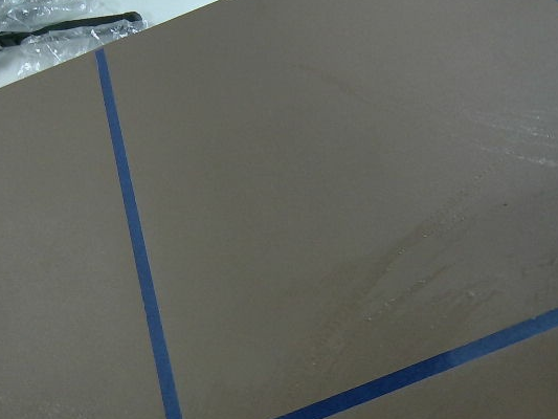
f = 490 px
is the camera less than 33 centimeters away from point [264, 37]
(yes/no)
No

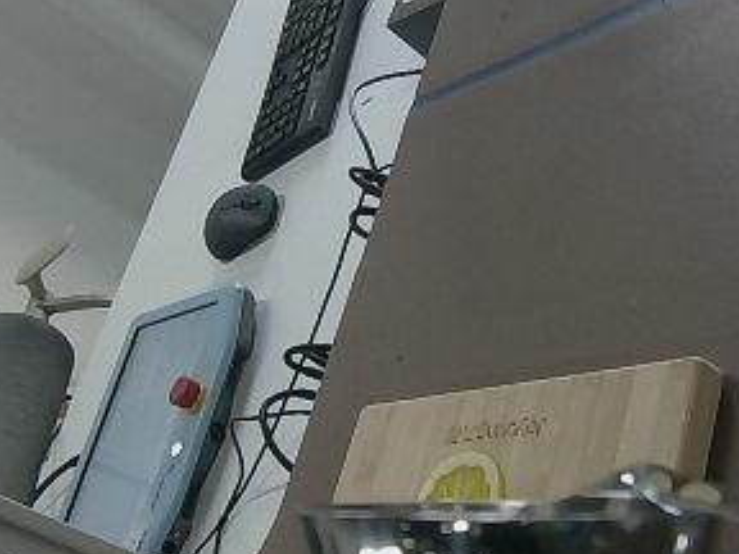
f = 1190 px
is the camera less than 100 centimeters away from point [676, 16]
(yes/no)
Yes

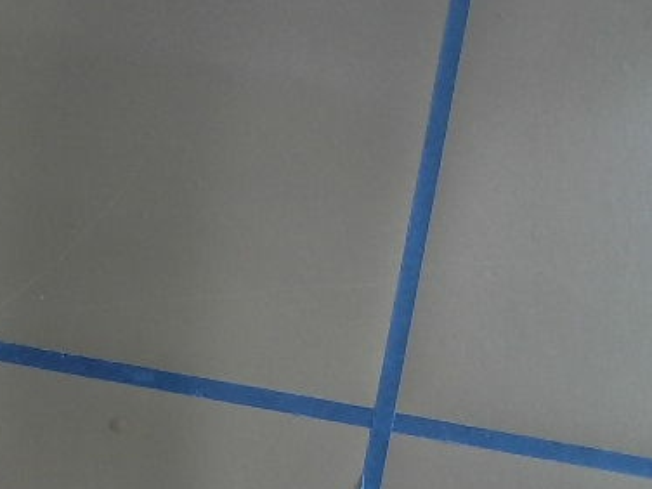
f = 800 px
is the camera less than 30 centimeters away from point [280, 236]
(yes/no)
No

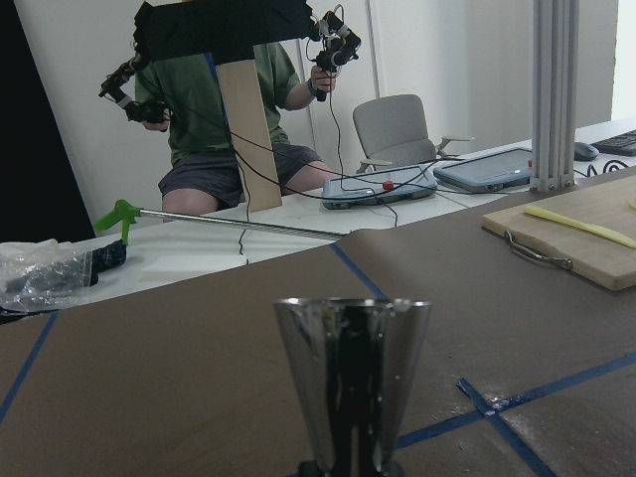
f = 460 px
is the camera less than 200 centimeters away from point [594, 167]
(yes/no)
Yes

